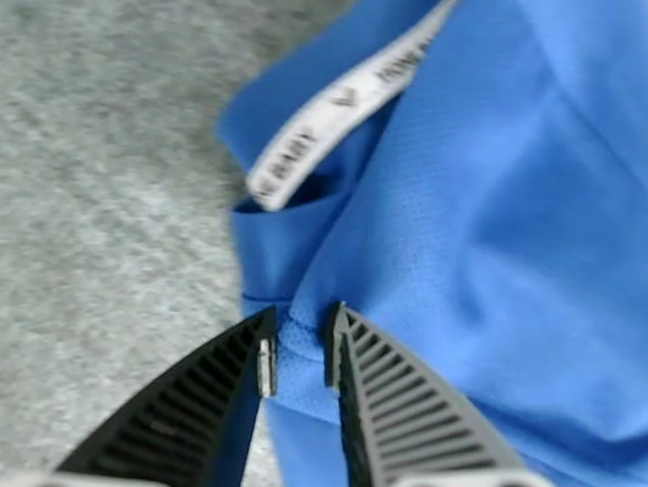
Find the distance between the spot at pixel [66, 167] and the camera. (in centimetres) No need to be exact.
Approximately 14 centimeters
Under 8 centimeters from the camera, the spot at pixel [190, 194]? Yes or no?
No
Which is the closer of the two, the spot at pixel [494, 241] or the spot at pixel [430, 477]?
The spot at pixel [430, 477]
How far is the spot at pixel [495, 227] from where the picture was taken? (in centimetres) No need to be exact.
Approximately 14 centimeters
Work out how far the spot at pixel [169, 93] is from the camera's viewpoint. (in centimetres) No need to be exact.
Approximately 14 centimeters
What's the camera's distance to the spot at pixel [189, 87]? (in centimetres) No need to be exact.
Approximately 14 centimeters
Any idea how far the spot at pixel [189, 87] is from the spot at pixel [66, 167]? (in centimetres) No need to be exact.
Approximately 4 centimeters
